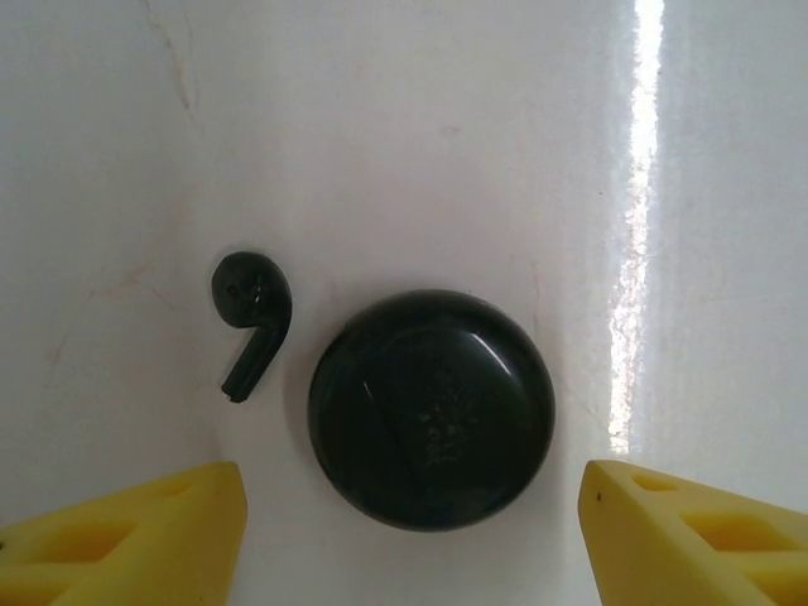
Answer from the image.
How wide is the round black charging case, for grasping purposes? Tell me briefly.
Looks like 4.8 cm.
